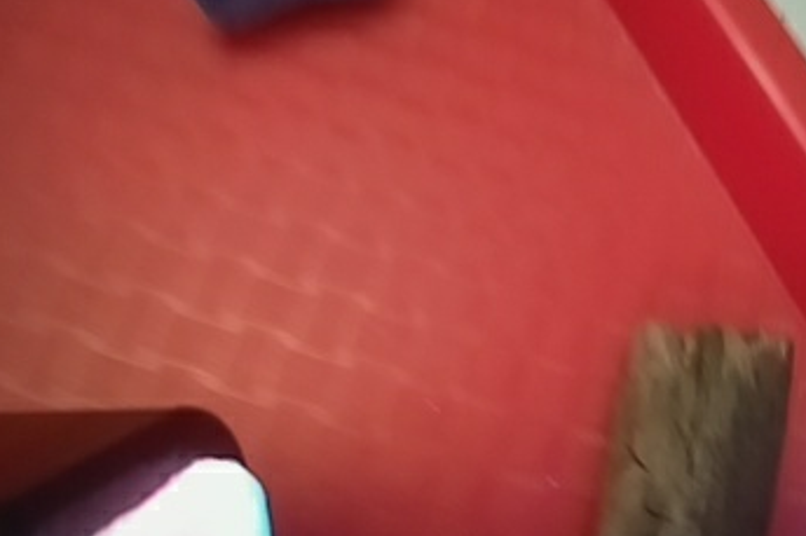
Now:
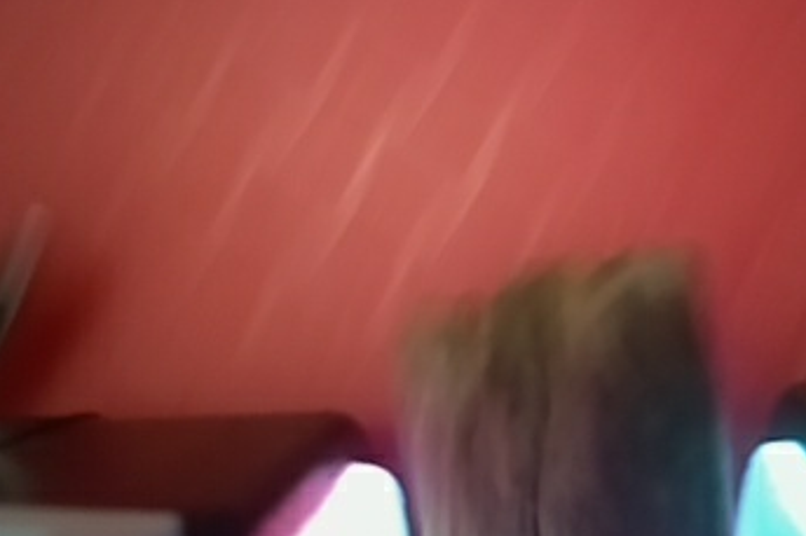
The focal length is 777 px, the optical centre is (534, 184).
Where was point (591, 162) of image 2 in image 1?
[421, 328]
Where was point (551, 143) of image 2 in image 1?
[394, 323]
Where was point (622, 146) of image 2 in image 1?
[437, 314]
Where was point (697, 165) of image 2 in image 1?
[484, 314]
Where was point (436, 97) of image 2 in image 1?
[317, 312]
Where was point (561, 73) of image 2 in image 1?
[390, 279]
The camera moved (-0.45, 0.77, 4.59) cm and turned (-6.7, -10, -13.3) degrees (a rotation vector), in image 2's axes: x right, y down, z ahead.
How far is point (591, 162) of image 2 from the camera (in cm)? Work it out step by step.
Same point in image 1: (421, 328)
Lens distortion: small
Without the rotation = (421, 328) rotated by (6.7, 10, 13.3) degrees = (538, 221)
Shift in y = 221 − 162 = 59 px
Pixels from centre = 221 − 184 = 37 px
Depth = (focal length × move down − pixels from centre × move ahead) / shift = (777 × 0.77 − 37 × 4.59) / 59 = (598.29 − 169.83) / 59 = 428.46 / 59 = 7.3 cm
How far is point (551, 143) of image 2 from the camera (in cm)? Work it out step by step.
Same point in image 1: (394, 323)
Lens distortion: small
Without the rotation = (394, 323) rotated by (6.7, 10, 13.3) degrees = (514, 210)
Shift in y = 210 − 143 = 67 px
Pixels from centre = 210 − 184 = 26 px
Depth = (focal length × move down − pixels from centre × move ahead) / shift = (777 × 0.77 − 26 × 4.59) / 67 = (598.29 − 119.34) / 67 = 478.95 / 67 = 7.1 cm
